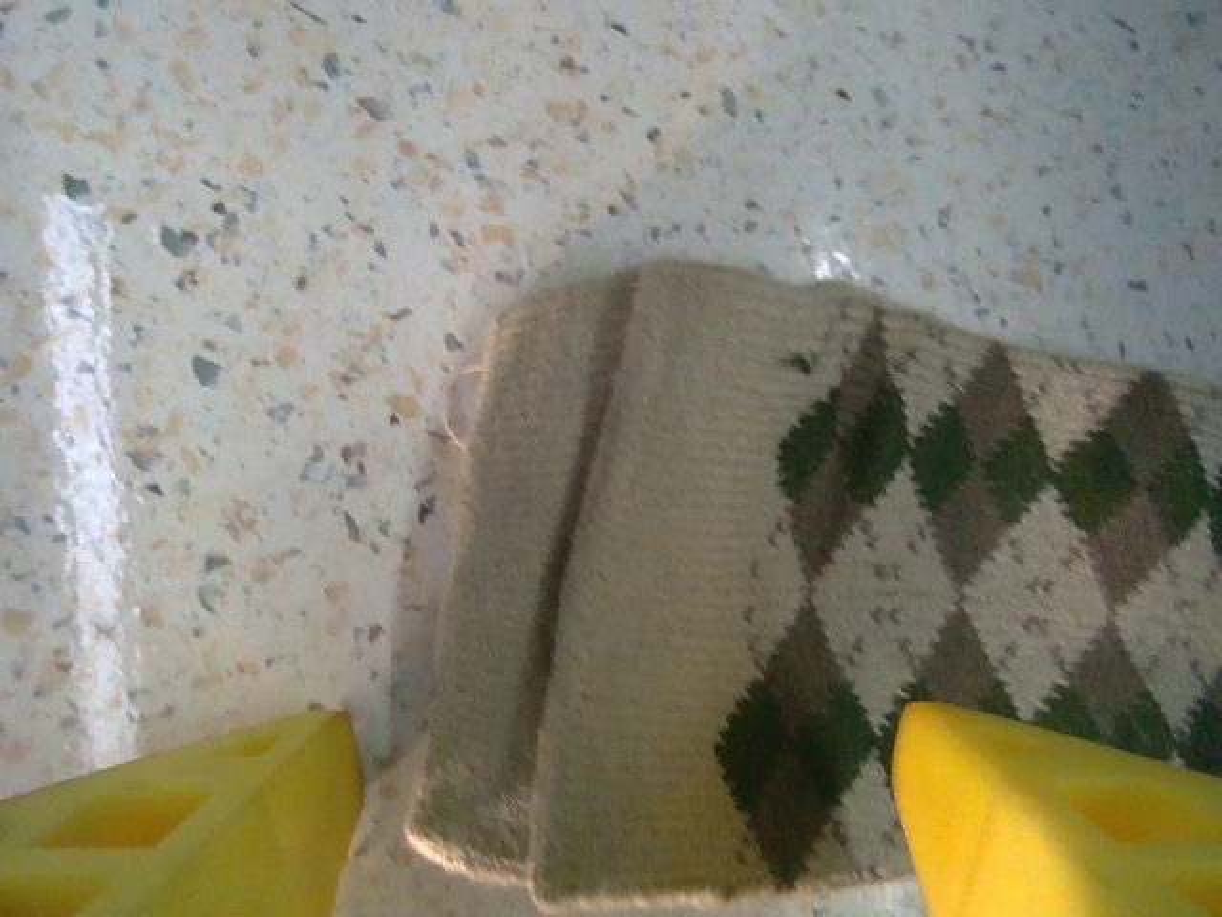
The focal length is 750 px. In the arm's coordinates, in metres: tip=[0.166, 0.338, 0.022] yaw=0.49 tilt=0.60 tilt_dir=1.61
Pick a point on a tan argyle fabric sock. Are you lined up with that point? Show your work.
Tan argyle fabric sock: at (764, 574)
Going straight down, the gripper lands at: (625, 744)
Offset right in the picture ≈ 0.020 m
Offset up in the picture ≈ 0.020 m
Picture right, in the arm's axes = (cos(yaw), sin(yaw)) = (cos(0.49), sin(0.49)) = (0.882, 0.471)
Picture up, in the arm's axes = (-sin(yaw), cos(yaw)) = (-0.471, 0.882)
Move = offset right × picture right + offset up × picture up = 0.020 × (0.882, 0.471) + 0.020 × (-0.471, 0.882) = (0.008, 0.027) m
Goal = tip + move = (0.166, 0.338) + (0.008, 0.027) = (0.174, 0.365) m
Distance to move = √(0.008² + 0.027²) = 0.028 m
Lined up (within 0.02 m)? 0.028 ≥ 0.02, so no
